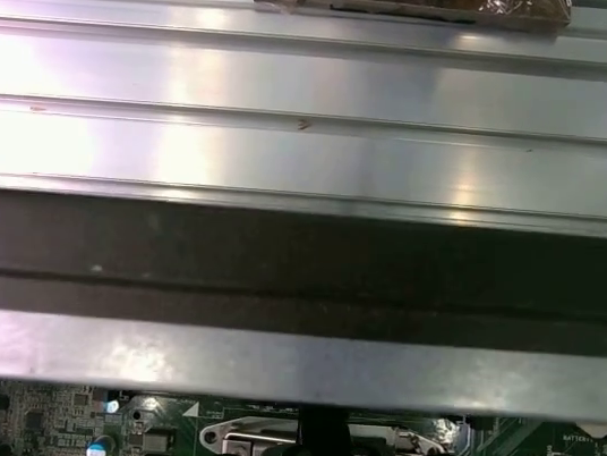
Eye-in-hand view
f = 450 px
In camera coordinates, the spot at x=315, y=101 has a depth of 23 cm.
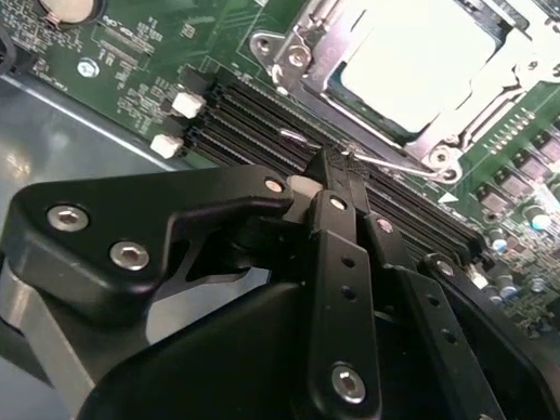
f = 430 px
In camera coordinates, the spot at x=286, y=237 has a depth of 11 cm.
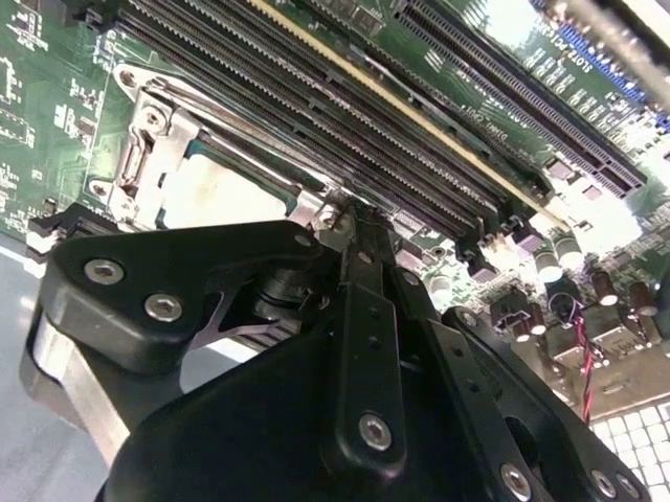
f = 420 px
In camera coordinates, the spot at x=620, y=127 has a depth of 12 cm.
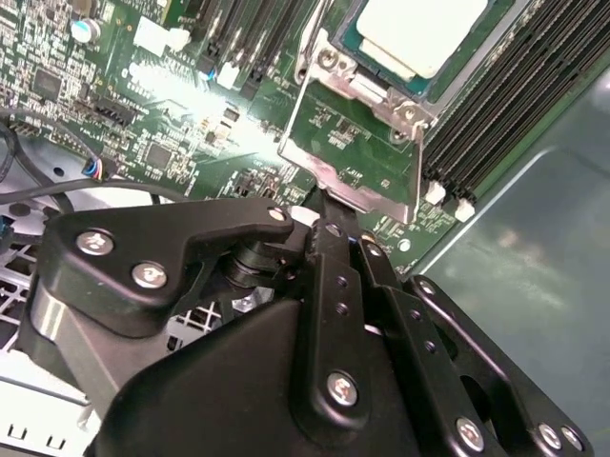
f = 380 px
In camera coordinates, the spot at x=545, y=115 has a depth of 18 cm.
